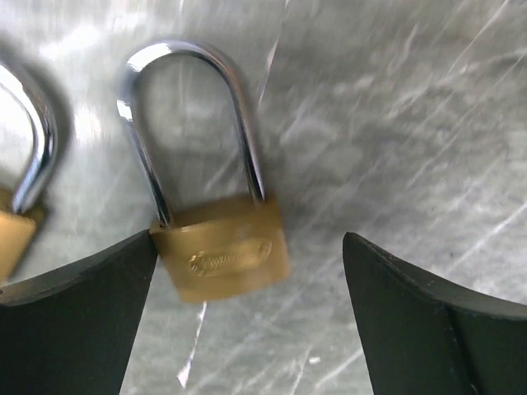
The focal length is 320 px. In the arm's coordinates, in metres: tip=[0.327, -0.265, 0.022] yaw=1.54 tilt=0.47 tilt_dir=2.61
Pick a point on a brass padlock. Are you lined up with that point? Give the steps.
Brass padlock: at (224, 253)
Spot straight below the gripper: (249, 237)
Gap right in the picture: about -0.013 m
Gap up in the picture: about 0.000 m
Picture right, in the arm's axes = (cos(yaw), sin(yaw)) = (cos(1.54), sin(1.54)) = (0.031, 1.000)
Picture up, in the arm's axes = (-sin(yaw), cos(yaw)) = (-1.000, 0.031)
Move = gap right * picture right + gap up * picture up = -0.013 * (0.031, 1.000) + 0.000 * (-1.000, 0.031) = (0.000, -0.013) m
Target = tip + move = (0.327, -0.265) + (0.000, -0.013) = (0.327, -0.278) m
Distance to move = sqrt(0.000^2 + (-0.013)^2) = 0.013 m
Lined up (within 0.02 m)? 0.013 < 0.02, so yes
